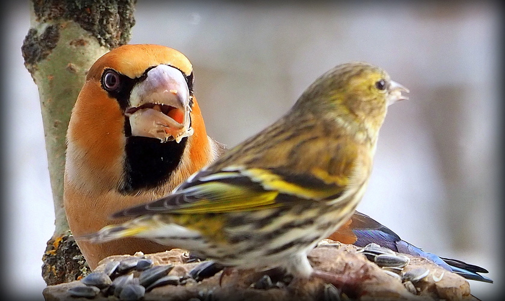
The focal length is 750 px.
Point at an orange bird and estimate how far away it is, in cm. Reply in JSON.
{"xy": [132, 140], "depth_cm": 29.3}
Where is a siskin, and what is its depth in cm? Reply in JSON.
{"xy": [278, 180], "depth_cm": 22.8}
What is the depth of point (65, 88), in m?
0.369
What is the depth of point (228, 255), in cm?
22.7
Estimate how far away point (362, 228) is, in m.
0.330
